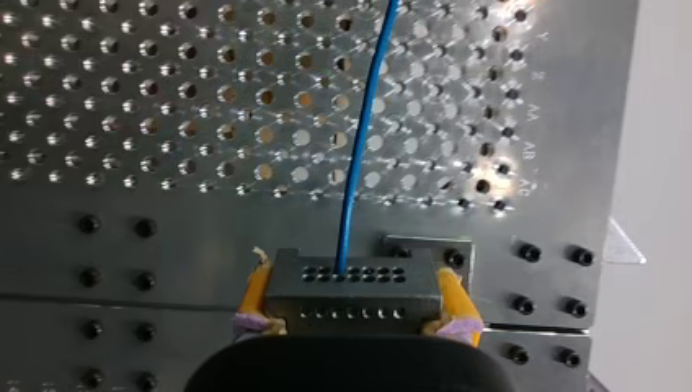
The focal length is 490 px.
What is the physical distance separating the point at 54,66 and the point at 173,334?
0.156m

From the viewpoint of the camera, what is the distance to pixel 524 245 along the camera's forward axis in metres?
0.274

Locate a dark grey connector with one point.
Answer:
(351, 298)

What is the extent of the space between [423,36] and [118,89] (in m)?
0.162

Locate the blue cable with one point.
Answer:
(356, 164)

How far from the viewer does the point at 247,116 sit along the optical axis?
0.861ft

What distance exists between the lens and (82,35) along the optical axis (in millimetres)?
253

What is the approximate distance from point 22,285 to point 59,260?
0.026 metres

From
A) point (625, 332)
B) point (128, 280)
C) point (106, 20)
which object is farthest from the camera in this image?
point (625, 332)

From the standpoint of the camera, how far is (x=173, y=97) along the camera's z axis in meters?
0.259

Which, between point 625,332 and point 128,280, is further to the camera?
point 625,332

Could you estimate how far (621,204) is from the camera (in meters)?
0.294

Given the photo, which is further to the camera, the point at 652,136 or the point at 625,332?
the point at 625,332

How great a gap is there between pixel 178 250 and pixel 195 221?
0.019 m

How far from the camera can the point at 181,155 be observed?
264 millimetres

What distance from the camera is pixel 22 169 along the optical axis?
263mm

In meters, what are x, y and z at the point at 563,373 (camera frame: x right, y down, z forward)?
(0.124, 0.094, 0.284)

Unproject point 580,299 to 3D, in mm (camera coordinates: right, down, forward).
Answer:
(131, 51, 279)

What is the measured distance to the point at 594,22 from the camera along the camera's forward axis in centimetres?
25.6
